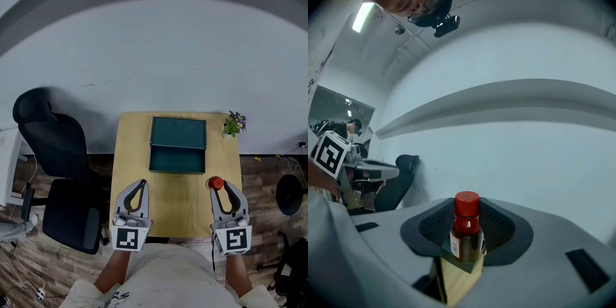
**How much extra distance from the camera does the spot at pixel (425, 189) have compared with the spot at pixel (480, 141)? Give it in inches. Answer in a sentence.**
That's about 7.4 inches.

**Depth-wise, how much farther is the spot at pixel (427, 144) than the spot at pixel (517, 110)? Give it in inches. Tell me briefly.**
13.5 inches.

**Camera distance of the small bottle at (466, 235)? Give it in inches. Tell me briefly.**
Depth: 3.7 inches.

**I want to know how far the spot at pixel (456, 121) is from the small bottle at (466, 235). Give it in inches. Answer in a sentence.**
The distance is about 27.2 inches.

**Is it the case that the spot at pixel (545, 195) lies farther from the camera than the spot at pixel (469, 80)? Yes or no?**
No.

